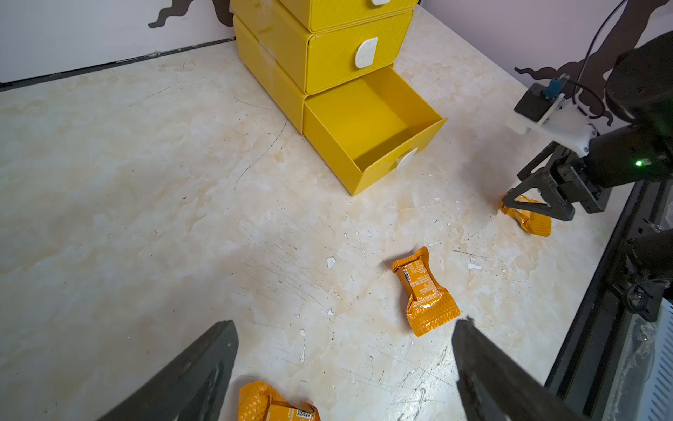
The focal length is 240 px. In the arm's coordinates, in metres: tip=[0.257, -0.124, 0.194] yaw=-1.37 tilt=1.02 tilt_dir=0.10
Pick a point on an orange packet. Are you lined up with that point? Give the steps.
Orange packet: pixel (433, 309)
Where the gripper would land if lowered straight down: (312, 345)
Error right in the picture ≈ 0.141 m
Error up in the picture ≈ 0.035 m
Picture right, in the arm's axes = (cos(yaw), sin(yaw)) = (cos(-1.37), sin(-1.37)) = (0.199, -0.980)
Picture up, in the arm's axes = (-sin(yaw), cos(yaw)) = (0.980, 0.199)
Move = error right × picture right + error up × picture up = 0.141 × (0.199, -0.980) + 0.035 × (0.980, 0.199) = (0.062, -0.131) m
Goal = tip + move = (0.257, -0.124) + (0.062, -0.131) = (0.319, -0.255) m
Distance to move = √(0.062² + (-0.131)²) = 0.145 m
Lined up (within 0.02 m)? 0.145 ≥ 0.02, so no
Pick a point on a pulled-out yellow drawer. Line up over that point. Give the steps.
Pulled-out yellow drawer: pixel (368, 123)
Where the gripper would land if lowered straight down: (312, 345)
Error right in the picture ≈ 0.080 m
Error up in the picture ≈ 0.319 m
Picture right, in the arm's axes = (cos(yaw), sin(yaw)) = (cos(-1.37), sin(-1.37)) = (0.199, -0.980)
Picture up, in the arm's axes = (-sin(yaw), cos(yaw)) = (0.980, 0.199)
Move = error right × picture right + error up × picture up = 0.080 × (0.199, -0.980) + 0.319 × (0.980, 0.199) = (0.329, -0.015) m
Goal = tip + move = (0.257, -0.124) + (0.329, -0.015) = (0.586, -0.139) m
Distance to move = √(0.329² + (-0.015)²) = 0.329 m
Lined up to begin with (within 0.02 m)? 0.329 ≥ 0.02, so no
